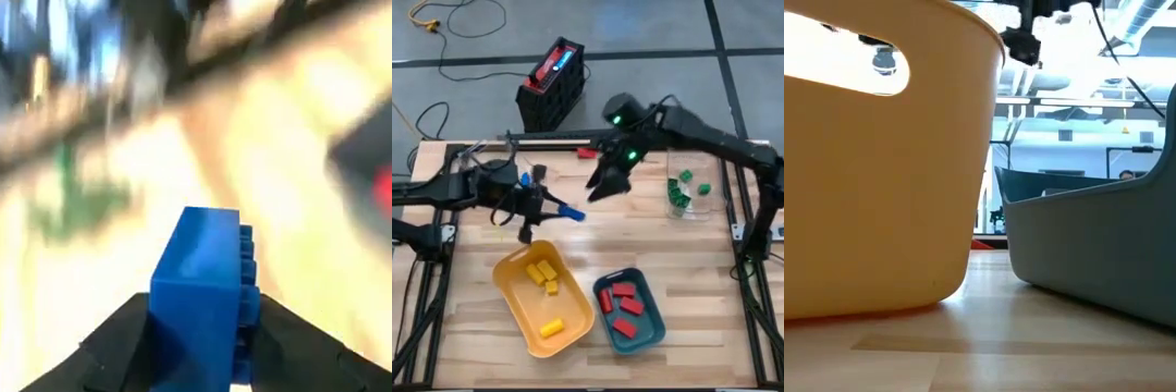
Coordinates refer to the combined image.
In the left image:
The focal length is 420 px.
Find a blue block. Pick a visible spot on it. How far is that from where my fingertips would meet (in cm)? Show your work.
Where the fingertips would meet: pixel (199, 309), depth ≈ 11.0 cm
Blue block: pixel (203, 304), depth ≈ 9.0 cm
Forward = object depth − fingertip depth = 9.0 − 11.0 = -2.0 cm
Right of the fingertips ≈ -0.1 cm
Down from the fingertips ≈ -0.4 cm
Total distance = √(forward² + right² + down²) = √((-2.0)² + (-0.1)² + (-0.4)²) = 2.0 cm
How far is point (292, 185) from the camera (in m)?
0.46
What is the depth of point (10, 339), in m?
0.49
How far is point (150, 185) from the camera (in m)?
0.56
